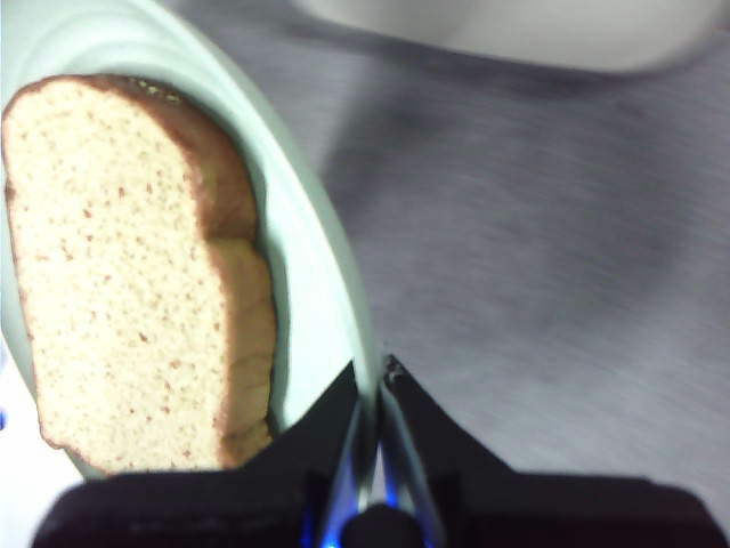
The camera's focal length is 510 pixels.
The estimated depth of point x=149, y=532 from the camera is 5.3 cm.
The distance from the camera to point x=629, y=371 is 24.4 cm.
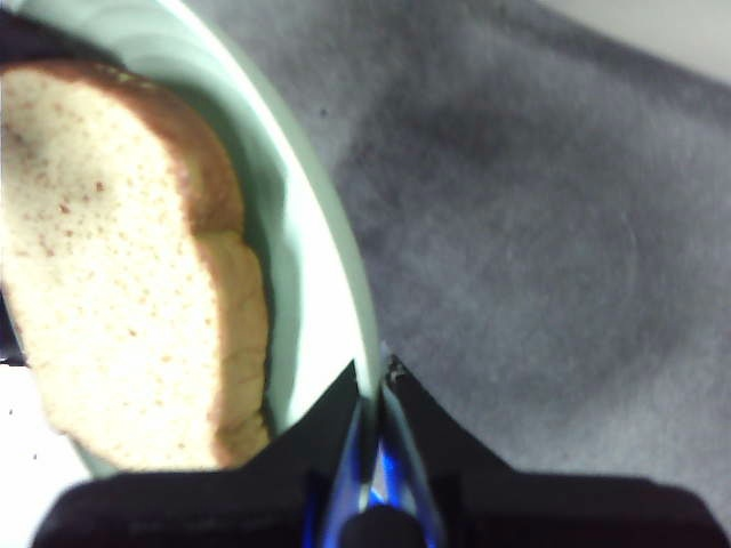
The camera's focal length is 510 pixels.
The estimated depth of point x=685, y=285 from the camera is 21.7 cm.
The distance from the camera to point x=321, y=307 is 13.9 cm.
